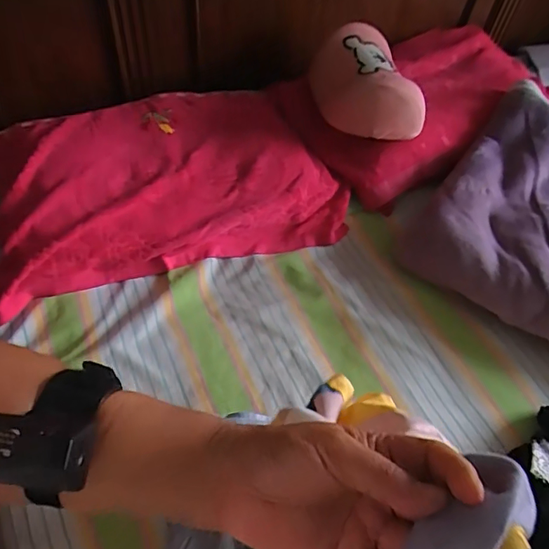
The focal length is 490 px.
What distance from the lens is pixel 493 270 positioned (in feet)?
2.688

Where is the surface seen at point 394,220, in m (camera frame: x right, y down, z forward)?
(0.237, -0.108, 0.962)

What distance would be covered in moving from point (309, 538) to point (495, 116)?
3.324 feet

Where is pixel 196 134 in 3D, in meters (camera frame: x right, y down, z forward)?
(-0.155, -0.281, 0.973)

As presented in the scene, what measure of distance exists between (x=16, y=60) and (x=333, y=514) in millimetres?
994

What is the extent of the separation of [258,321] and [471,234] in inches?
15.69

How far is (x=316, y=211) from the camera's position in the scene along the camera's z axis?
95.1 centimetres

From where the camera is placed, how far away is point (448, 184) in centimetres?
93.1

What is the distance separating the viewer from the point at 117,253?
81.2 cm

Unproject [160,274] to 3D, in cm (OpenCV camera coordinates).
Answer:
(-19.8, 0.1, 84.1)

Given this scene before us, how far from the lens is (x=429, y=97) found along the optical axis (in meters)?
1.062

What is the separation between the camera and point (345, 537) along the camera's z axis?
0.836 feet

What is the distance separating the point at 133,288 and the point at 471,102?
836 mm

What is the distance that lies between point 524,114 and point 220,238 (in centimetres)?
68.2

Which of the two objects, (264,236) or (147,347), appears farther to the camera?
(264,236)

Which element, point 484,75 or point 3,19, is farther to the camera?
point 484,75

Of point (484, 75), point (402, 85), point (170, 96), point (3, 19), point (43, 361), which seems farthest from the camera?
point (484, 75)

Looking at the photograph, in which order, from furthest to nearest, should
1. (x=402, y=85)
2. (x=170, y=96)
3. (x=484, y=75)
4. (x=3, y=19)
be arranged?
1. (x=484, y=75)
2. (x=170, y=96)
3. (x=402, y=85)
4. (x=3, y=19)

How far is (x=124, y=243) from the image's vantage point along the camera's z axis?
815 millimetres

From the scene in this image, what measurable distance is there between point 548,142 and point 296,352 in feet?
2.202

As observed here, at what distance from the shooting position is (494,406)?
0.763 m

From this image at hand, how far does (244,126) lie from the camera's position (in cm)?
99.8
